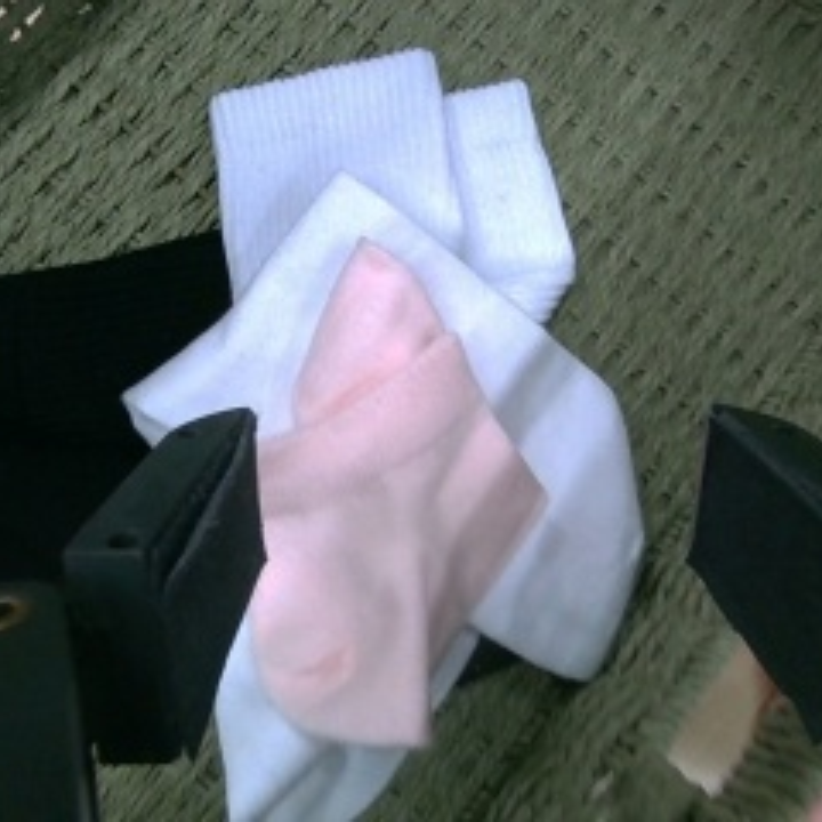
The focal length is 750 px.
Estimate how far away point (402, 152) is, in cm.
21.6
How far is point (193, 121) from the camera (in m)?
0.232
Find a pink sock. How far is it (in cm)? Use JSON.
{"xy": [399, 488], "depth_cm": 17.5}
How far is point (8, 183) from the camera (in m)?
0.226
